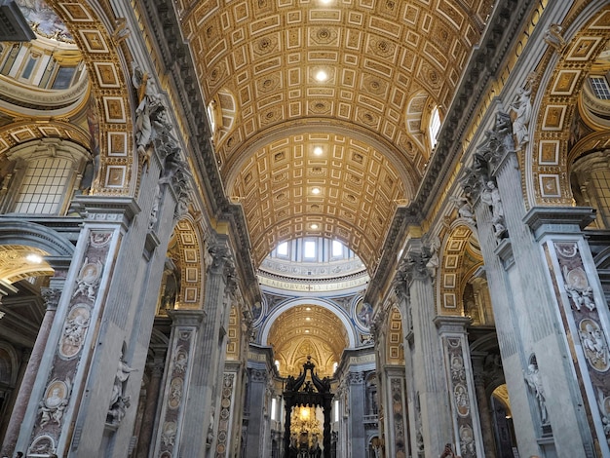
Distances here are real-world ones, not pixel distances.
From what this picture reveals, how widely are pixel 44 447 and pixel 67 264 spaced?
3779 mm

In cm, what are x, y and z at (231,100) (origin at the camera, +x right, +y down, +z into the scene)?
(-266, -463, 1630)

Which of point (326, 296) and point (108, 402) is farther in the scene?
point (326, 296)

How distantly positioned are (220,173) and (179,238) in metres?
3.27

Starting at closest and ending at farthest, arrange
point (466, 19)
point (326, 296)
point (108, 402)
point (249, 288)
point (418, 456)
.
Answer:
point (108, 402), point (466, 19), point (418, 456), point (249, 288), point (326, 296)

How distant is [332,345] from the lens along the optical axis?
1790 inches

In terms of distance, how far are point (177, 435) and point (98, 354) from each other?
6.56 meters

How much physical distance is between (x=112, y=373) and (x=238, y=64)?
35.2 feet

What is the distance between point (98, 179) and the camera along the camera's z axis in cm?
893

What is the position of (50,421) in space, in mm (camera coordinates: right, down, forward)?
(-3804, 2873, 6734)

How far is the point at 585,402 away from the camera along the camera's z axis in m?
6.92

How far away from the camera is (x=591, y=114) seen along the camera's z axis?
35.0 feet

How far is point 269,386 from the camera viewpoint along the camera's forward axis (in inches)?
1551

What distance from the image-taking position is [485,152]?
32.8ft

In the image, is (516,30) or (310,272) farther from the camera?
(310,272)

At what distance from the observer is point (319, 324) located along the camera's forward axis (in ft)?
139

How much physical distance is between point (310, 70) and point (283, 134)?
3.09 meters

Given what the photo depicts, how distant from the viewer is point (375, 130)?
60.1 ft

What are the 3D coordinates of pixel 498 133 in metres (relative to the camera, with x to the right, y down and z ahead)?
(4.10, -2.01, 9.55)

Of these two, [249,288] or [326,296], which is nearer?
[249,288]

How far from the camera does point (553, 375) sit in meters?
7.47

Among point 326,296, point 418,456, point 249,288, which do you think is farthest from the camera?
point 326,296

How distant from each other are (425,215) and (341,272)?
890 inches
